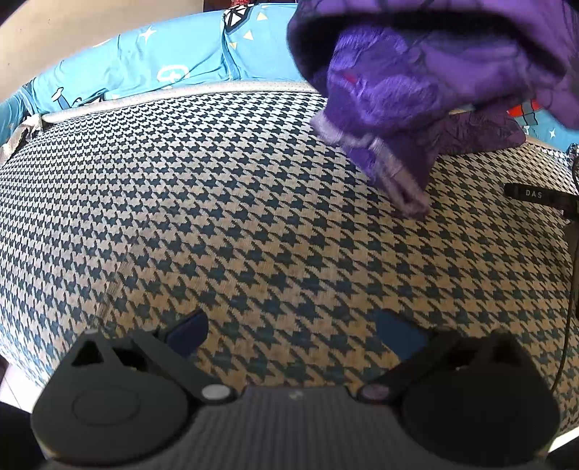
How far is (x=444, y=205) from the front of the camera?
25.8cm

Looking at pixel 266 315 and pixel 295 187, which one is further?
pixel 295 187

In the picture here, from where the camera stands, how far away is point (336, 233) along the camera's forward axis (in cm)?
22.9

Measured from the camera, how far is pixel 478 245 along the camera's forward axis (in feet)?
0.74

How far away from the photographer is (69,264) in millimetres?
196

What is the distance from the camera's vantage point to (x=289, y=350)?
167 millimetres

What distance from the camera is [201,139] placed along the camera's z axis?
318mm

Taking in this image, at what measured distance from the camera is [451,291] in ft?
0.64

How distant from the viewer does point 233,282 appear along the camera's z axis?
0.645 ft

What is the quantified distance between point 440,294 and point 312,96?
1.236 feet

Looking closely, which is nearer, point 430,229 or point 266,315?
point 266,315

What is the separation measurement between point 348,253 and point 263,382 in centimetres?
12.0

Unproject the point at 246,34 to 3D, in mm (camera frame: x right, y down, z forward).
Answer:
(-89, -396, 374)

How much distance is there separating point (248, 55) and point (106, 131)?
29.3cm

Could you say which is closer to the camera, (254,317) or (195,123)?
(254,317)

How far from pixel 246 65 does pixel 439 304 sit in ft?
1.61

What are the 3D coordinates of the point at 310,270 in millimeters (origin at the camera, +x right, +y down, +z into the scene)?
(11, 16, 205)

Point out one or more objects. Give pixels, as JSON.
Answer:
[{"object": "pale hem", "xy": [391, 170]}, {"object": "black strap marked DAS", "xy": [536, 195]}]
